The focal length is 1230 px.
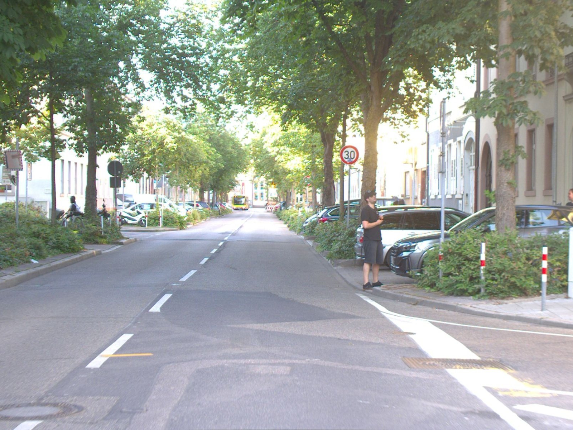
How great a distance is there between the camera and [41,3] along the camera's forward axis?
21802mm

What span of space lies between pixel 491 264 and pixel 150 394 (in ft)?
34.0

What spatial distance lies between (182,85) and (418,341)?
1332 inches

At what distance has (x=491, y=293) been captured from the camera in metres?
19.6

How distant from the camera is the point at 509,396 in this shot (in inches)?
401

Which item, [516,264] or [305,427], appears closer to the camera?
[305,427]

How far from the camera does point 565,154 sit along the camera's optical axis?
34.1m

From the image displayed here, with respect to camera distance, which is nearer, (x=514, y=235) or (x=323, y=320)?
(x=323, y=320)

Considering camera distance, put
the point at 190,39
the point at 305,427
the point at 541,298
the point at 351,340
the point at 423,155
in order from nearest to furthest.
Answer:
the point at 305,427 → the point at 351,340 → the point at 541,298 → the point at 190,39 → the point at 423,155

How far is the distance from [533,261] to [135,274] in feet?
33.4

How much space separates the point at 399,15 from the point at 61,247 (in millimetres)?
10698

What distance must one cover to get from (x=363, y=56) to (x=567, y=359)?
21577mm

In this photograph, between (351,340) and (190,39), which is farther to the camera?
(190,39)

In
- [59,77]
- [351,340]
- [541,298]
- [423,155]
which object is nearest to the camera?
[351,340]

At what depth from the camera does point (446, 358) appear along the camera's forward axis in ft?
42.1

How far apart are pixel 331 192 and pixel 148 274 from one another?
3447 centimetres

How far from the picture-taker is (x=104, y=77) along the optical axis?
33.9 meters

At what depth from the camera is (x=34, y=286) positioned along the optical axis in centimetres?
2374

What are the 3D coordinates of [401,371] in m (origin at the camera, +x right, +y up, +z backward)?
(1.10, -1.47, -11.70)

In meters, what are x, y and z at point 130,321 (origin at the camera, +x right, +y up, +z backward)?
(-2.05, -1.39, -16.08)

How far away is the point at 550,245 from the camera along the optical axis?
69.2 ft

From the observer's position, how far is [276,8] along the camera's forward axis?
3308 centimetres

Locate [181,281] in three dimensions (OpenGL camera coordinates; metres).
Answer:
(-2.05, -1.28, -23.91)
